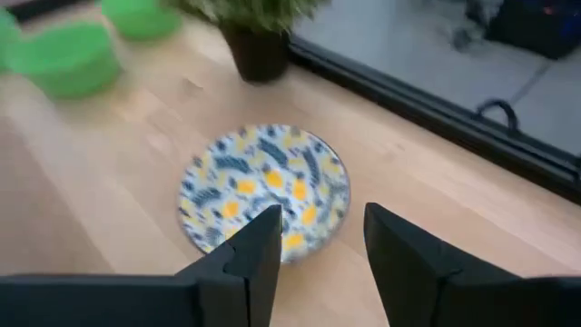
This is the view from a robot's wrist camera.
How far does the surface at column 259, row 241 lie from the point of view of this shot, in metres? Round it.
0.07
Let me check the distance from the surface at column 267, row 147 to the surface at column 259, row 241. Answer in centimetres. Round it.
18
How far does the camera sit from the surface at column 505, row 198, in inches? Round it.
10
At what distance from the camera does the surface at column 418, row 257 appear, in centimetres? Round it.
7
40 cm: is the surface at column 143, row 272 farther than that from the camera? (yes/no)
no
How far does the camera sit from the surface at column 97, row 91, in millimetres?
381
